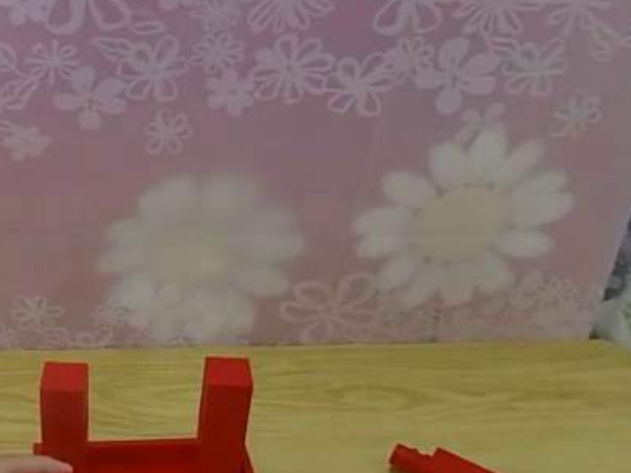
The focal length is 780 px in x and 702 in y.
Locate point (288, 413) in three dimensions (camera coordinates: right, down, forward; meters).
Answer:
(-0.025, 0.166, 0.686)

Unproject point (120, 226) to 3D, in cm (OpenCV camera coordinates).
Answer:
(-16.2, -0.8, 64.7)

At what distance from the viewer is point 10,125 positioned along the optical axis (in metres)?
0.559

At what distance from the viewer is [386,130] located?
0.662 m

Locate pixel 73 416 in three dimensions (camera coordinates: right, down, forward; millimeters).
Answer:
(-163, 139, 521)

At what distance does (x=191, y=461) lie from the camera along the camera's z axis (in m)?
0.575

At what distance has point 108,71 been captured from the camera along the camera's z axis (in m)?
0.558

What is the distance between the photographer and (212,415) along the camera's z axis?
1.821 feet

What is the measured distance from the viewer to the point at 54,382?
19.72 inches

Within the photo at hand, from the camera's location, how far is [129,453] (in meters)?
0.560

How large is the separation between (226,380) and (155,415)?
0.161 meters

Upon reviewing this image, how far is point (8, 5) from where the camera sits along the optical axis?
0.510 metres

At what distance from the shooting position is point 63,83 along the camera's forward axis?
1.803 feet
